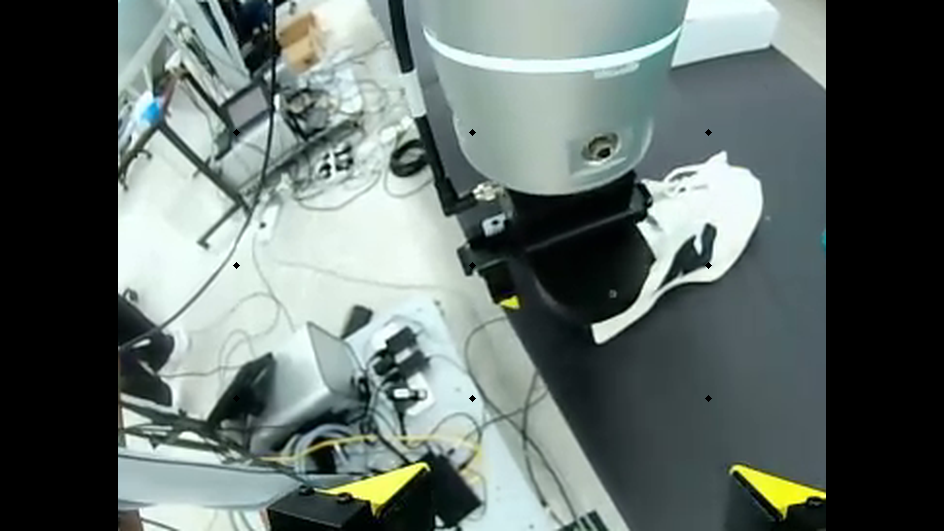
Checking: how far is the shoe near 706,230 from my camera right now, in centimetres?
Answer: 37.4
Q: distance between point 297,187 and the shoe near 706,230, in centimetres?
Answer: 187.1
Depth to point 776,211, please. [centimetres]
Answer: 43.0
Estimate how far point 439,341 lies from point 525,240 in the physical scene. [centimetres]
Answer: 98.3
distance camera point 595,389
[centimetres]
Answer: 39.9
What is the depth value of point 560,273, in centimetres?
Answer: 23.1
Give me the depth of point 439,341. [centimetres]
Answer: 118.0
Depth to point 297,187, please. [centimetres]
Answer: 185.4
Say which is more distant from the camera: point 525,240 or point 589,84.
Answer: point 525,240
